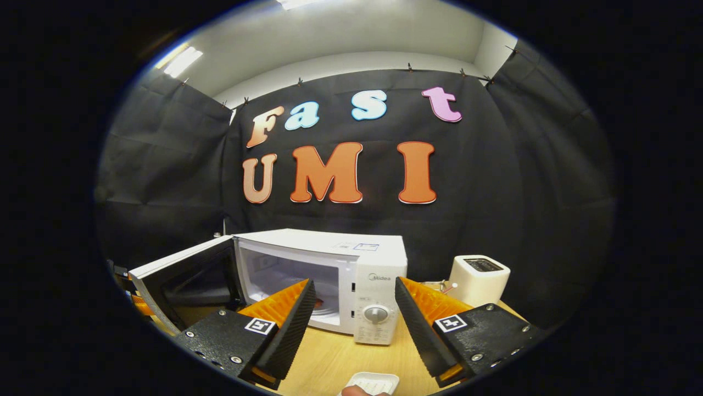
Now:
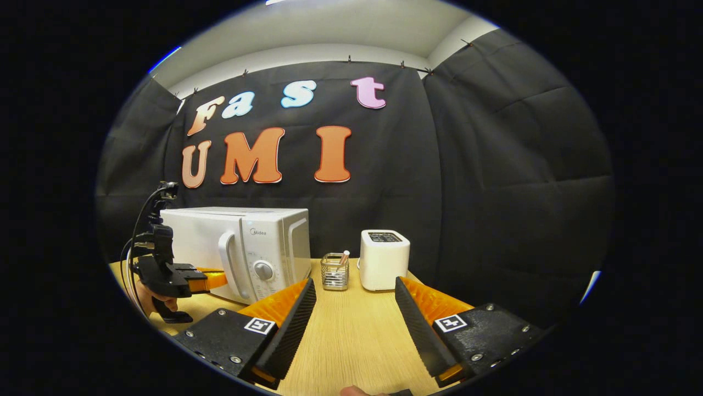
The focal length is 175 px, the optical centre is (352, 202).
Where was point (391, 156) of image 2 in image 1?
[475, 174]
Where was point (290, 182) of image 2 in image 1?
[370, 203]
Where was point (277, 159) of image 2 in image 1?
[356, 177]
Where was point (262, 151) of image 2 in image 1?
[339, 168]
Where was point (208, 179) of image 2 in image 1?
[276, 195]
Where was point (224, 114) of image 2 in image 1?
[287, 126]
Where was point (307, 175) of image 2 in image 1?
[389, 195]
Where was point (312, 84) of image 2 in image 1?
[381, 95]
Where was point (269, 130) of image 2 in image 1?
[345, 145]
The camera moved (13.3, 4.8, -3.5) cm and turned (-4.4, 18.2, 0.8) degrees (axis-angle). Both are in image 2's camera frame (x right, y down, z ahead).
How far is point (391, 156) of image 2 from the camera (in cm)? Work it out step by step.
Match in image 1: (475, 174)
Lens distortion: too large to triangulate
Estimated depth: about 76.7 cm
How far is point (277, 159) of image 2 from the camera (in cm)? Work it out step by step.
Match in image 1: (356, 177)
Lens distortion: too large to triangulate
Estimated depth: about 71.4 cm
